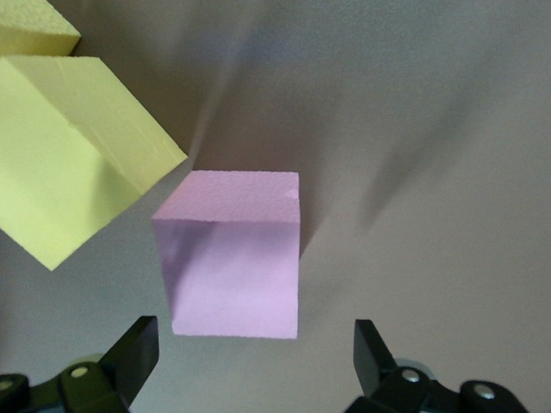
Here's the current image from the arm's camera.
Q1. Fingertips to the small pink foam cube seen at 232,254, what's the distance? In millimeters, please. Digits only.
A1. 55

